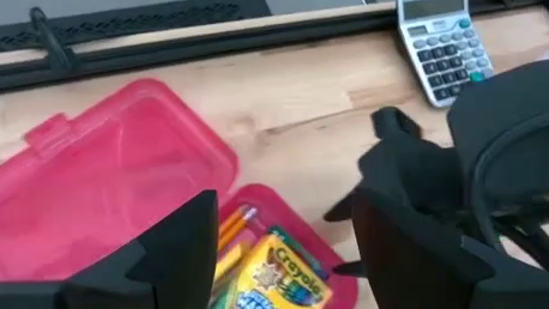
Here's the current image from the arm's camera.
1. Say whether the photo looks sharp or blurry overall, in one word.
Blurry
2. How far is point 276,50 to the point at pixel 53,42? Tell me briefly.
Straight line: 23.7 cm.
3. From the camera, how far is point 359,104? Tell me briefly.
46.2 cm from the camera.
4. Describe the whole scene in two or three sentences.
An open pink plastic box sits on a light wooden surface, with a yellow Crayola box and some pencils inside it. A silver calculator lies near the top right, and black bars run across the top of the view. Dark gripper parts reach in from the bottom and the right.
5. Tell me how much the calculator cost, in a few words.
Can't tell from the photo.
